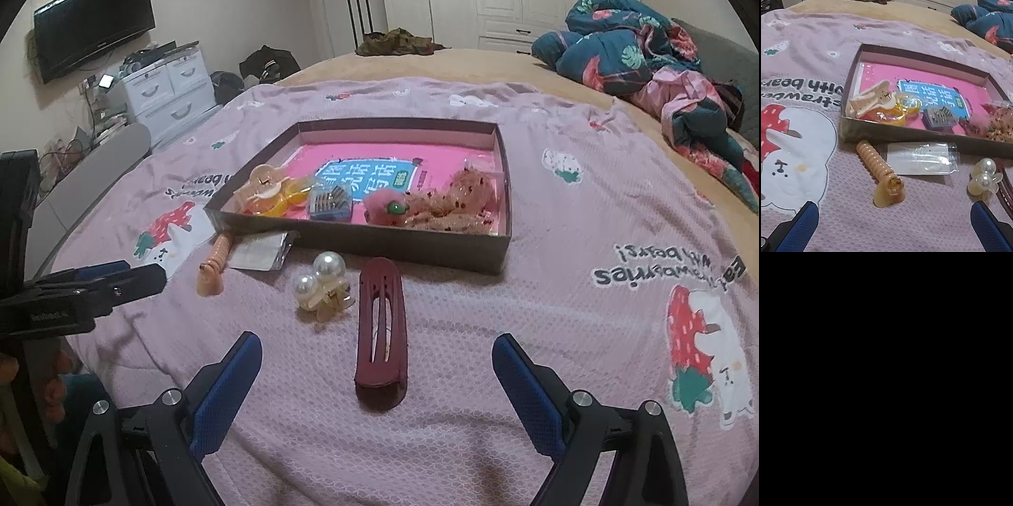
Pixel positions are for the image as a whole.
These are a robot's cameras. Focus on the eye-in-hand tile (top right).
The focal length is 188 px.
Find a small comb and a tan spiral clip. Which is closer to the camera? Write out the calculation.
Small comb: at (938, 117), depth ~ 25.9 cm
Tan spiral clip: at (881, 176), depth ~ 18.0 cm
Compare the depths: 18.0 < 25.9
Closer to the camera: tan spiral clip
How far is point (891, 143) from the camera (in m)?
0.220
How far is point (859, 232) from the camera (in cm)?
15.6
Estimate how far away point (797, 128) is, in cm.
21.3
